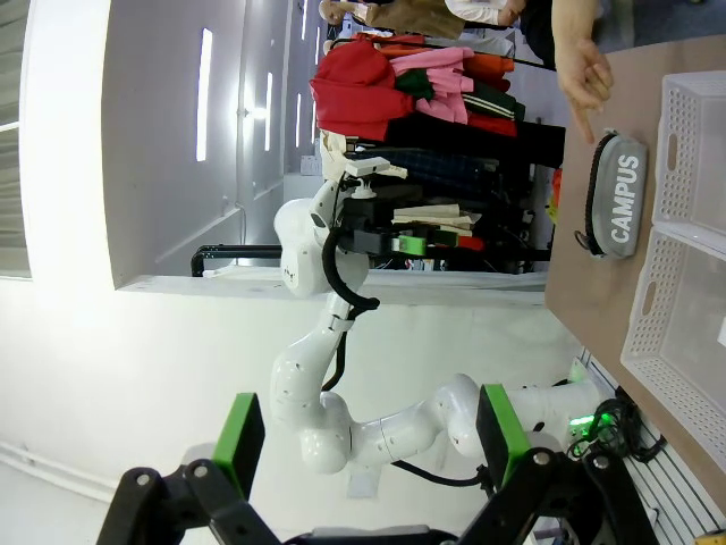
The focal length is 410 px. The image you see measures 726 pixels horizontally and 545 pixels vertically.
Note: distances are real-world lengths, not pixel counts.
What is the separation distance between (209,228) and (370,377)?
6.486ft

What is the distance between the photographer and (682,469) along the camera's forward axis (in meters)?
0.538

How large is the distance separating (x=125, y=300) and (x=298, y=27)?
5568mm

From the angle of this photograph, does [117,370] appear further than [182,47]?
No

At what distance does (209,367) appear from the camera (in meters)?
1.963

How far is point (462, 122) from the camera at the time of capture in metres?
1.683

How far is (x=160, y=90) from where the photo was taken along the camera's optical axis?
2.115 m

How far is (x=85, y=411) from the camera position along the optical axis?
2.051m

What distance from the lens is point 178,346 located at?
6.330 ft

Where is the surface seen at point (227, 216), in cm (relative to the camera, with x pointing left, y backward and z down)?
(127.9, -364.6, -59.8)

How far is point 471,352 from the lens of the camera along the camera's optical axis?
200.1cm

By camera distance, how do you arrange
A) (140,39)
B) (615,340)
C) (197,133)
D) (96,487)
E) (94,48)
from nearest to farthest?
(615,340)
(94,48)
(140,39)
(96,487)
(197,133)

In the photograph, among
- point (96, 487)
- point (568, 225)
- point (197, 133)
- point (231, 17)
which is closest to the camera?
point (568, 225)

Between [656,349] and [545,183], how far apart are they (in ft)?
7.854

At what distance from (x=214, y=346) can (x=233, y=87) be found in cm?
266.3

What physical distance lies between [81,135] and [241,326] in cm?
125.5

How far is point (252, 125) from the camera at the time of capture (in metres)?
4.186

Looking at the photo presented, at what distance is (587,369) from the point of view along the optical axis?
37.32 inches

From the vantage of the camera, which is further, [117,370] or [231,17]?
[231,17]

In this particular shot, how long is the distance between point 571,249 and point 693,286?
39.0 centimetres

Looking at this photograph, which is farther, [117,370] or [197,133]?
[197,133]

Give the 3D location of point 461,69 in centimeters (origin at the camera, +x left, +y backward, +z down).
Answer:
(-42.3, -162.3, -93.2)

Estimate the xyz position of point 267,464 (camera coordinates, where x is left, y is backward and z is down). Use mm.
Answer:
(562, -2153, 1053)
